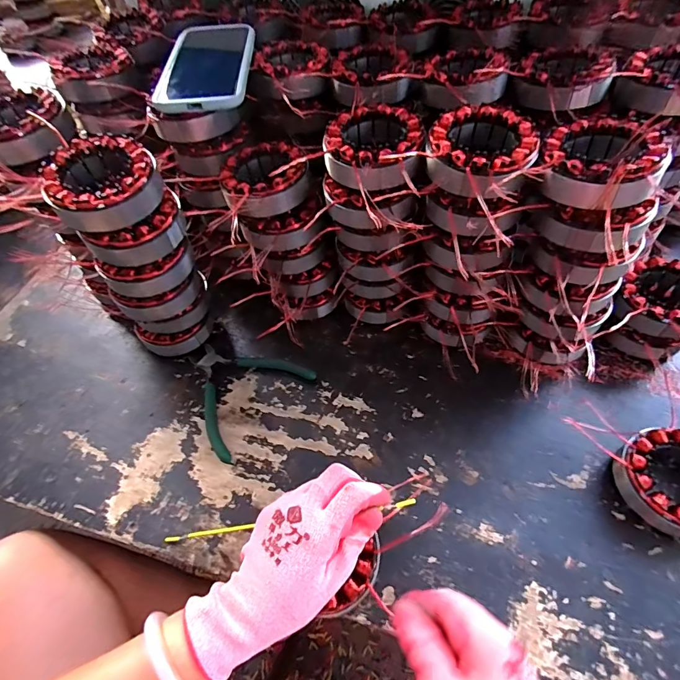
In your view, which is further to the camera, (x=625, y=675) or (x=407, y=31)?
(x=407, y=31)

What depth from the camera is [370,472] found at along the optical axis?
0.401 m

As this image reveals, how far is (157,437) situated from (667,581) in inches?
19.28

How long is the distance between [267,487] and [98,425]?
0.209 meters

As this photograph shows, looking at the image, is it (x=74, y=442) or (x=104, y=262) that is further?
(x=74, y=442)

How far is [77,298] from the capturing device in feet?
1.737

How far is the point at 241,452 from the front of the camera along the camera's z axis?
0.420 m

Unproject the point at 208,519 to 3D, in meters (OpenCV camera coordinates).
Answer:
(-0.125, 0.170, 0.381)

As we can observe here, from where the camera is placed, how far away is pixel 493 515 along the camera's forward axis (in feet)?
1.213

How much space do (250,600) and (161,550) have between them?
0.140 metres

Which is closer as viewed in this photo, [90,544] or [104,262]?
[104,262]

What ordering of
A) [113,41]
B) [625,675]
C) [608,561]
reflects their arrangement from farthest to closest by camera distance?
[113,41], [608,561], [625,675]

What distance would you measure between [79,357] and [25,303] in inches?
5.32

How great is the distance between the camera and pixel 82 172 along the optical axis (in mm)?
346

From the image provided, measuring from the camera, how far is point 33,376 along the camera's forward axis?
492 mm

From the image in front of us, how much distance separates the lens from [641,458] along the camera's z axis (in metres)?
0.353

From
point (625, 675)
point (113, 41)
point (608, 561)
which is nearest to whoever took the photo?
point (625, 675)

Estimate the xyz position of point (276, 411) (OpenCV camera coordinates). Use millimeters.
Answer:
(-71, 80, 448)

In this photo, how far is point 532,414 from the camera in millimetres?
424

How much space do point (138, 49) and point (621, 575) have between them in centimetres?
74.1

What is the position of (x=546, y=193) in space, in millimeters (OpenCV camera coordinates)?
(164, -117, 320)

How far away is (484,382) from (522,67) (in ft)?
1.047

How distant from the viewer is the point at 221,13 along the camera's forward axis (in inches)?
20.71
